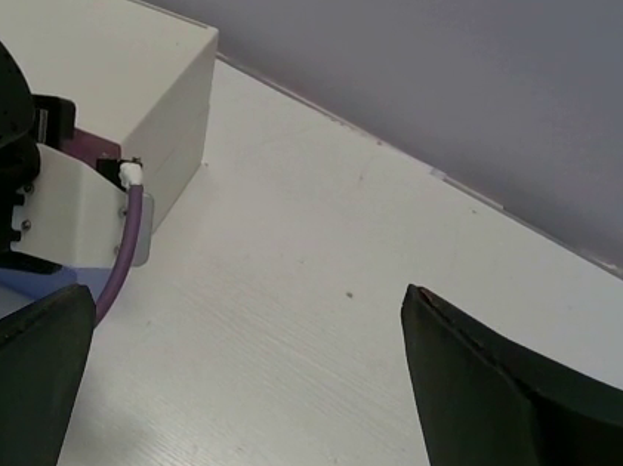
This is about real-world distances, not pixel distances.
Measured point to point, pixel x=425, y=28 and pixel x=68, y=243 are 48.3 centimetres apart.
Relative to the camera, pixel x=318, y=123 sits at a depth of 71.0 centimetres.
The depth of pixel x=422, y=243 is 62.2 centimetres.
